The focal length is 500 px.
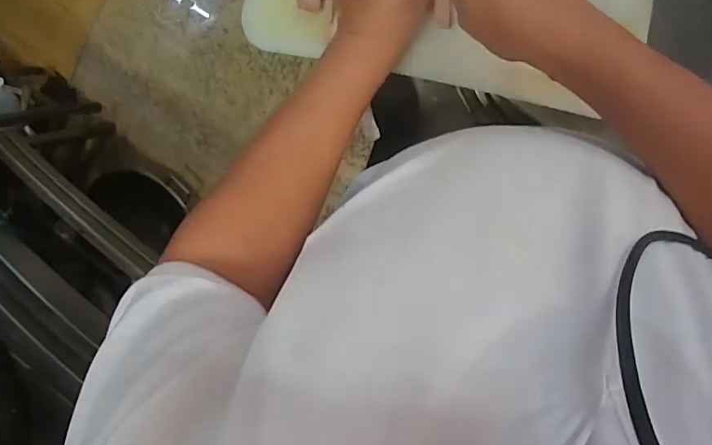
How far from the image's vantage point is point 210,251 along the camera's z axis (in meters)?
0.320

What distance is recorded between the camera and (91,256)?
952 millimetres

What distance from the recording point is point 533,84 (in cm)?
44.4

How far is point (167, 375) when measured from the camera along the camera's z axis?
0.692ft

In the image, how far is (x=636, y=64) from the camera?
0.843 feet

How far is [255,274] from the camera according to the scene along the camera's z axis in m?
0.320

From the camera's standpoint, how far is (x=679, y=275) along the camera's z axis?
19.3 centimetres

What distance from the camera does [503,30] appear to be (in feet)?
0.987

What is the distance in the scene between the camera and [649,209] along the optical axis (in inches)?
9.68
